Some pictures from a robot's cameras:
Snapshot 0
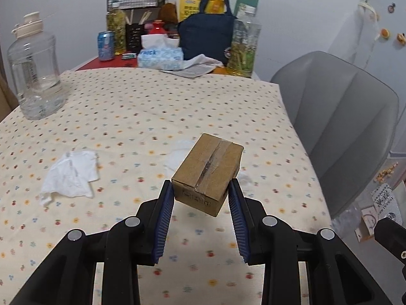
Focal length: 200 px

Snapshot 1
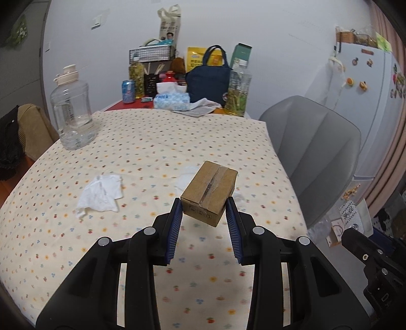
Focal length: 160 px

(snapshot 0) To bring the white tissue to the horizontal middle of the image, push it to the right.
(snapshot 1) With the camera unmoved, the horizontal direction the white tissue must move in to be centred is right.
